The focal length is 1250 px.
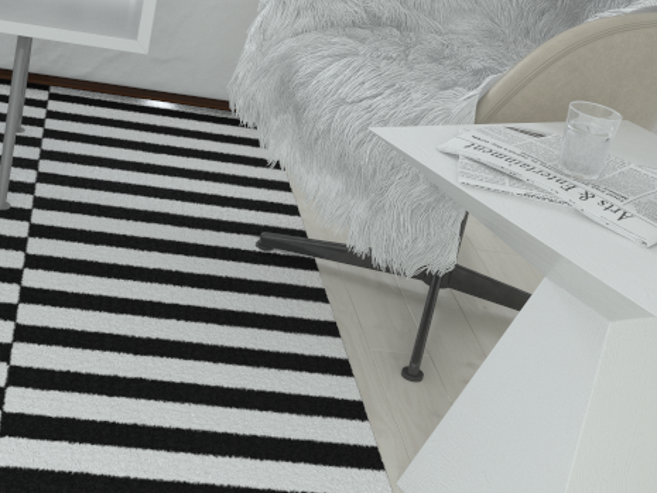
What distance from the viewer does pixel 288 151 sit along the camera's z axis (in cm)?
222

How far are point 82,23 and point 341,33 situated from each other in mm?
496

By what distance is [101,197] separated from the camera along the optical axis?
100 inches

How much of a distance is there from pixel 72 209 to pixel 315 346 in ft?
2.01

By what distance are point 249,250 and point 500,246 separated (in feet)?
2.00

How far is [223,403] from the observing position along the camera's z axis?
6.40 ft

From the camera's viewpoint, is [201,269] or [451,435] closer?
[451,435]

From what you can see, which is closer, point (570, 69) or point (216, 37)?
point (570, 69)

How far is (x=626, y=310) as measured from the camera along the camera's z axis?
4.64ft

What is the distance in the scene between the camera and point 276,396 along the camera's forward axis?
2003 mm

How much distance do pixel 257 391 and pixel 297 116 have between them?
493mm

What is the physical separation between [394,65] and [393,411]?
569 millimetres

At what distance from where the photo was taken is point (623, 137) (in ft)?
6.12

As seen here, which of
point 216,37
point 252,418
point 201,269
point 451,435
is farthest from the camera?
point 216,37

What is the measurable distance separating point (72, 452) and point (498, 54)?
1054 mm

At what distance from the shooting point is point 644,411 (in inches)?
66.5

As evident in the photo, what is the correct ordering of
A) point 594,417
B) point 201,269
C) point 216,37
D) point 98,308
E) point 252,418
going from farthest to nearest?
1. point 216,37
2. point 201,269
3. point 98,308
4. point 252,418
5. point 594,417

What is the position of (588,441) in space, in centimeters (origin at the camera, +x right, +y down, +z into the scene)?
(33, 25, 164)

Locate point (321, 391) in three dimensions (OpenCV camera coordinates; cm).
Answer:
(-1, 23, 204)

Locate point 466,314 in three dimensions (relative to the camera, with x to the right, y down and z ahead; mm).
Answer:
(263, 127, 2421)

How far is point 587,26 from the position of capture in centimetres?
188

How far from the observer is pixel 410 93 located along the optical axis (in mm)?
2010

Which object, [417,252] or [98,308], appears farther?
[98,308]
